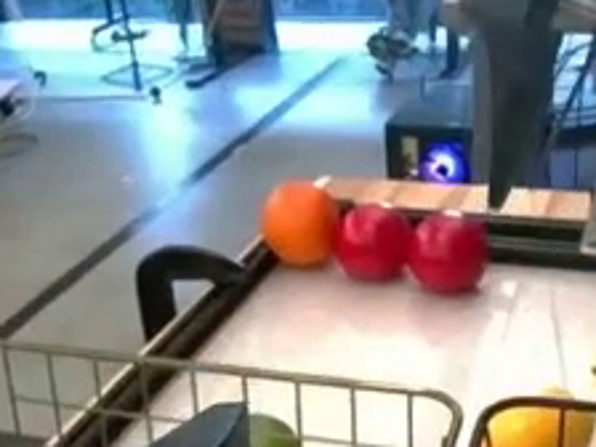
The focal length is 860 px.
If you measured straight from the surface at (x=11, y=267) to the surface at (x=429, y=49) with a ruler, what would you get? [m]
around 2.46 meters

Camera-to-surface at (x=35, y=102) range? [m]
around 4.57 meters

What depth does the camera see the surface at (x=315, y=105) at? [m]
around 4.14 meters

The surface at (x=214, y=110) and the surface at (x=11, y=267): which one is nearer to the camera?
the surface at (x=11, y=267)

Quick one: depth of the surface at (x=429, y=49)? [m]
around 4.40 meters

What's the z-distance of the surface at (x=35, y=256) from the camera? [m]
around 2.86 meters

